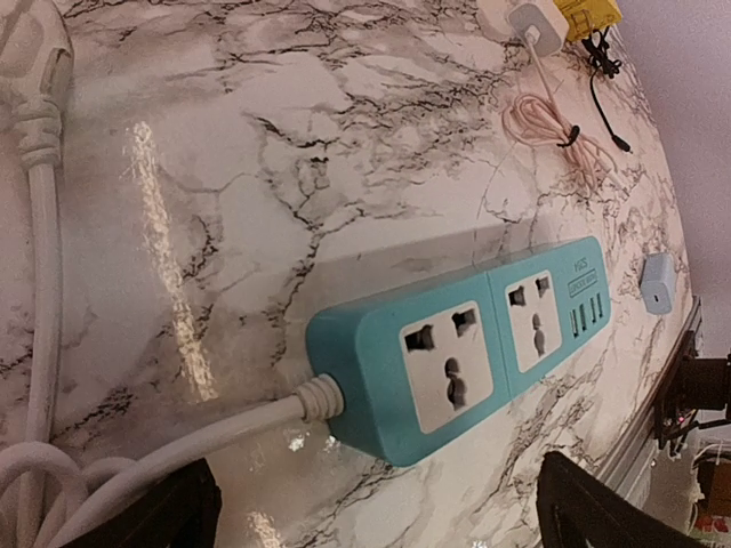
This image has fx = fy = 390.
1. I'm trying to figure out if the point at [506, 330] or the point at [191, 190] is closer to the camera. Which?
the point at [191, 190]
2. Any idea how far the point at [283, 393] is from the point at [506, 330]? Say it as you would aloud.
three inches
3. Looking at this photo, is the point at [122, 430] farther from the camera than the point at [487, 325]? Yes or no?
no
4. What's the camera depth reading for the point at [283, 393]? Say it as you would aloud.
five inches
